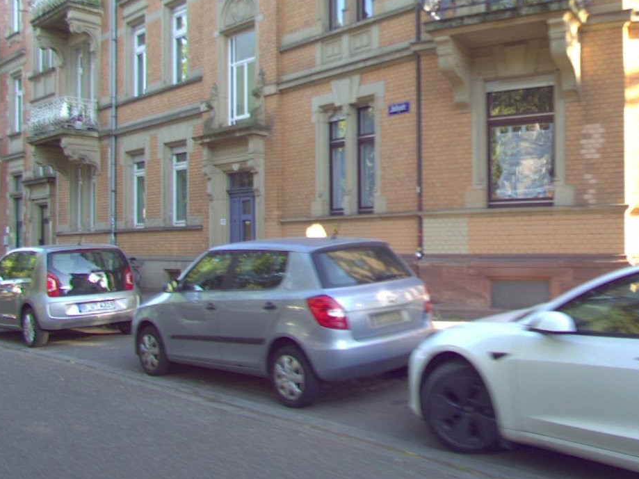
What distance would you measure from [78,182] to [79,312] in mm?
13804

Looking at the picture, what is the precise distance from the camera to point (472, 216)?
37.1 feet

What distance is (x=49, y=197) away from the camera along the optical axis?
24945 millimetres

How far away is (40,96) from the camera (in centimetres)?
2586

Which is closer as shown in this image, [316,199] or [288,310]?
[288,310]

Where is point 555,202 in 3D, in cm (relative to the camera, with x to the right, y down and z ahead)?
(379, -57, 1073)

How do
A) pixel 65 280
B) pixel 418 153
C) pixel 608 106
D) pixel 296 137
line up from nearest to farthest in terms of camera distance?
pixel 608 106
pixel 65 280
pixel 418 153
pixel 296 137

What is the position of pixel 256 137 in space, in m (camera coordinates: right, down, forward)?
(-1.31, -2.15, 15.36)

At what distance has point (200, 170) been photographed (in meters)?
16.9

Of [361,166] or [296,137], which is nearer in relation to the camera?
[361,166]

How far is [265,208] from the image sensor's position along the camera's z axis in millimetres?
15445

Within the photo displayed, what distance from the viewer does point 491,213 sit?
1114cm

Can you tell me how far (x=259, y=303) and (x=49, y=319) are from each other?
5.24m

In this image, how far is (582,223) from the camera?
33.7ft

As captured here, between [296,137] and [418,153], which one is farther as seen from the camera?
[296,137]

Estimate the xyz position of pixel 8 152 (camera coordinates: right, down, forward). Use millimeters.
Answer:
(-11532, -3208, 28320)

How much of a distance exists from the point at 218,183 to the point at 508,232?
805 centimetres

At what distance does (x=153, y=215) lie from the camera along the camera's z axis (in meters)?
19.6

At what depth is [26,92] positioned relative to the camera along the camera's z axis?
2689 cm

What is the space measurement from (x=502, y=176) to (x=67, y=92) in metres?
17.1

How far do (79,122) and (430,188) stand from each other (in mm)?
13563

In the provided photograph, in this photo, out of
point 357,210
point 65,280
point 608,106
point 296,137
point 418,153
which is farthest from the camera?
point 296,137

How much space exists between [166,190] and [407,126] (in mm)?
8907
